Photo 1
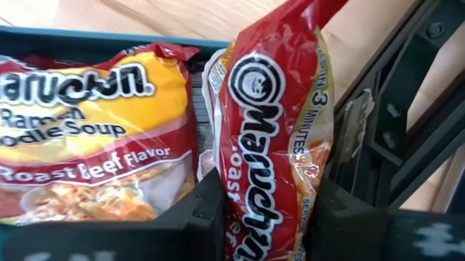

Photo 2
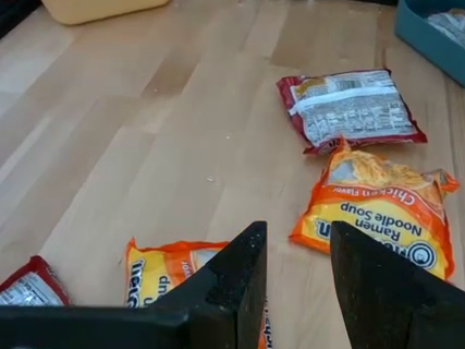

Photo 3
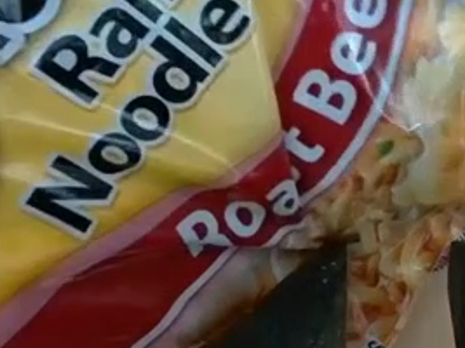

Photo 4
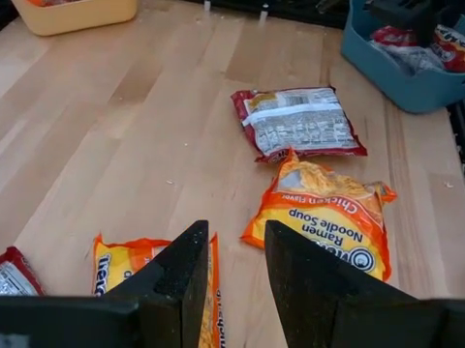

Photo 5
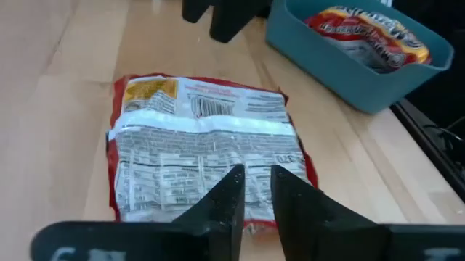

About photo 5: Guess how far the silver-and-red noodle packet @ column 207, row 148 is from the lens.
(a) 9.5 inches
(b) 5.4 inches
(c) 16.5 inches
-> (b)
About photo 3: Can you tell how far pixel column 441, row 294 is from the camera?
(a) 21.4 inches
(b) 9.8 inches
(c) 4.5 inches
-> (c)
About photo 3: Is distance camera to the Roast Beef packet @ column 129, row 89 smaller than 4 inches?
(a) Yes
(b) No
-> (a)
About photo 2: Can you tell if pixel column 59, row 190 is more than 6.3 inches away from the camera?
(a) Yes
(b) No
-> (a)
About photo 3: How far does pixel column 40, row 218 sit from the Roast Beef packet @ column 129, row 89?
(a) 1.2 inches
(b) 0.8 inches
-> (b)
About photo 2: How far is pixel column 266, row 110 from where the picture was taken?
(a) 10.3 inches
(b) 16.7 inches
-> (b)
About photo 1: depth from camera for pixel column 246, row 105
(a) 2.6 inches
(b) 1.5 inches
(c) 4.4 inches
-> (a)
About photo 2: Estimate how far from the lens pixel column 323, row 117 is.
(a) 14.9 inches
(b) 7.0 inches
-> (a)
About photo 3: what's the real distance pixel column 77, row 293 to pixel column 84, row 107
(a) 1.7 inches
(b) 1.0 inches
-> (b)
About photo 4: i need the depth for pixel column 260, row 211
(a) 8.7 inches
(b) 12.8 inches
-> (b)
